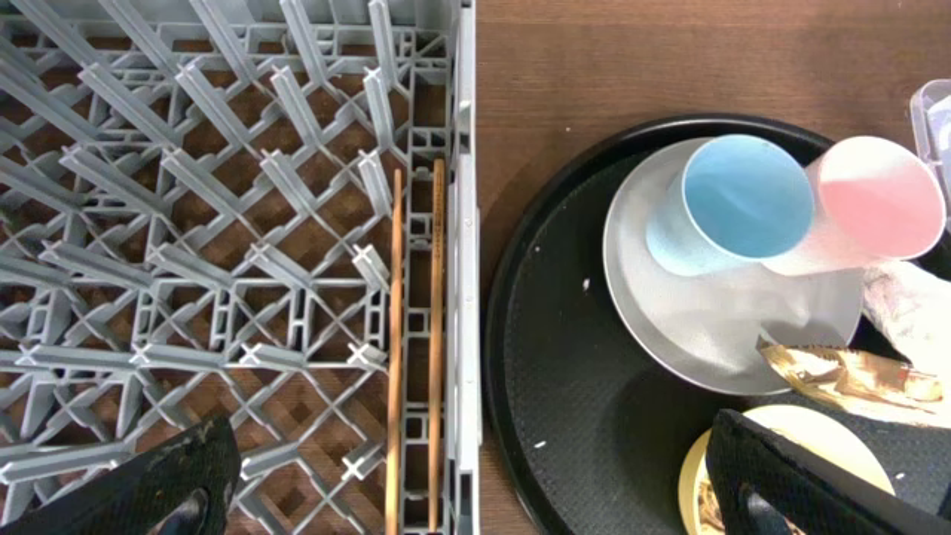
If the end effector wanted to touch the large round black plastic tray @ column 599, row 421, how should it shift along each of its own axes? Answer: Right 83 mm / down 163 mm / forward 175 mm.
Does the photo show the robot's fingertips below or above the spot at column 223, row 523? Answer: Above.
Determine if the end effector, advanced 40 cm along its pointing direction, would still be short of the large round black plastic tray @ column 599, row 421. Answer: No.
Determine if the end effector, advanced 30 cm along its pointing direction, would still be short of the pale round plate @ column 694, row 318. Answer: No.
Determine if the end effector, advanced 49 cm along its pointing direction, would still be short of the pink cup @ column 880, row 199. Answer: No.
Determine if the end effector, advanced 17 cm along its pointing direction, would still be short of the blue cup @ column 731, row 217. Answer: Yes.
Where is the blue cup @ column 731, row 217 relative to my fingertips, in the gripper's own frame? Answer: Right 160 mm / down 32 mm / forward 214 mm.
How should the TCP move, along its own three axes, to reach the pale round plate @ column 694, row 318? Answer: Right 156 mm / down 111 mm / forward 222 mm.
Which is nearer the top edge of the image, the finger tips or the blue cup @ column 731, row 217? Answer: The blue cup @ column 731, row 217.
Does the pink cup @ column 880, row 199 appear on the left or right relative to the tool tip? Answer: Right.
